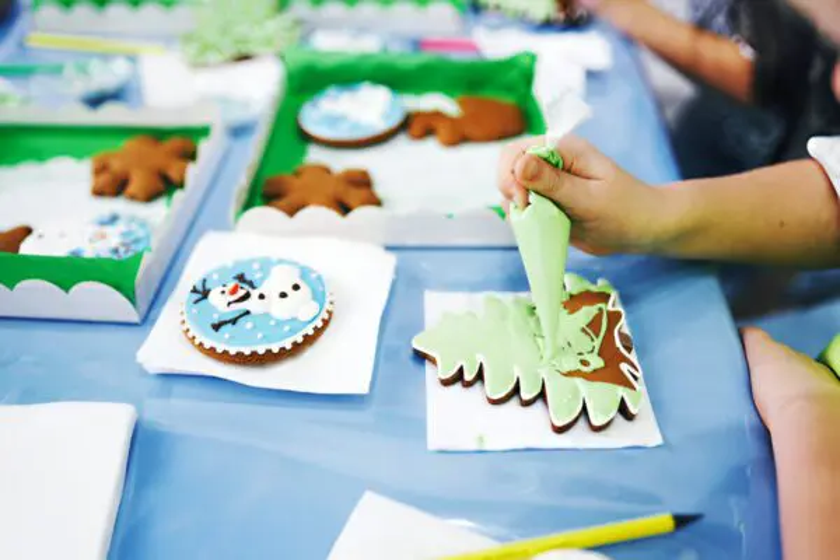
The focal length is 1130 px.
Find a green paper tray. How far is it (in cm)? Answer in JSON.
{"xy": [396, 79], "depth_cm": 92.0}
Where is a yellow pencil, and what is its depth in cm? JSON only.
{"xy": [91, 44], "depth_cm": 99.7}
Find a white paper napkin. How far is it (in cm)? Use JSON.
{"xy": [319, 359], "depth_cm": 66.4}
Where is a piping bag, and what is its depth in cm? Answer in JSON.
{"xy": [549, 226], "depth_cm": 64.8}
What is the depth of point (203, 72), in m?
0.956
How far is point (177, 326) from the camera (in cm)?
68.0
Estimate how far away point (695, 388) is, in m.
0.659
